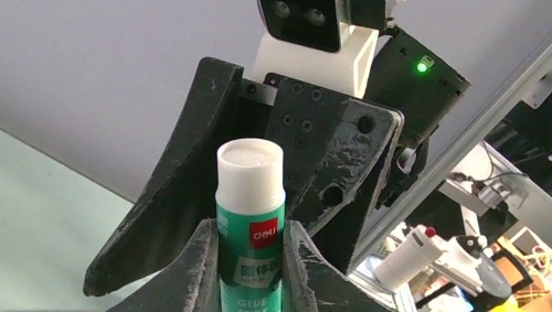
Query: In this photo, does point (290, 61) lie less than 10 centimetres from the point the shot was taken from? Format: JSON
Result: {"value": false}
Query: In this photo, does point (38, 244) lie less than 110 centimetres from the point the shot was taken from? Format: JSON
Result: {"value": true}
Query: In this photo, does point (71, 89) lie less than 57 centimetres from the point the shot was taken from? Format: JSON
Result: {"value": false}
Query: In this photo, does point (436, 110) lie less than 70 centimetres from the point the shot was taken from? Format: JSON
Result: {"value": true}
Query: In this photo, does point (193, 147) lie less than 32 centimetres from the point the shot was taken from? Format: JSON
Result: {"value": true}
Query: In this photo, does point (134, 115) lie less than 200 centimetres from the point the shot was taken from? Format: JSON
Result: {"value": true}
